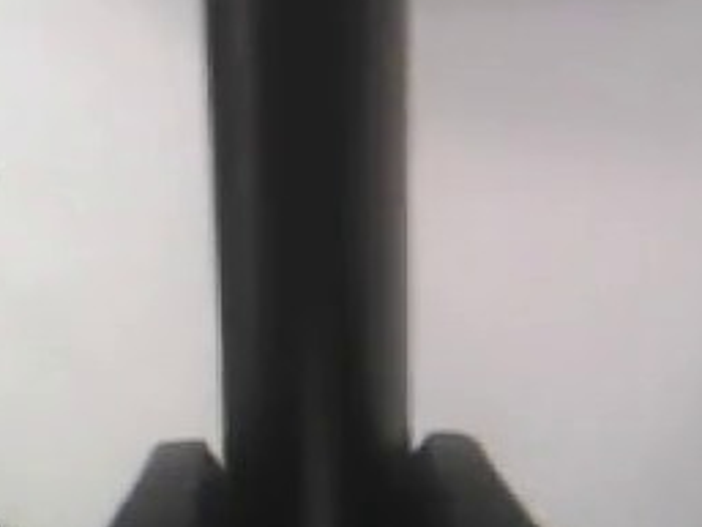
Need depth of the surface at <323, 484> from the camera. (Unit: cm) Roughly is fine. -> roughly 10 cm
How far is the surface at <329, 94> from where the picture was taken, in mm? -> roughly 94 mm
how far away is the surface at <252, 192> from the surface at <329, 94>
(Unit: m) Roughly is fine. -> roughly 0.01 m
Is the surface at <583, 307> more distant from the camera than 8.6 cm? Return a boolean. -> true
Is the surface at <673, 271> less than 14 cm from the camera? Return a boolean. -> false
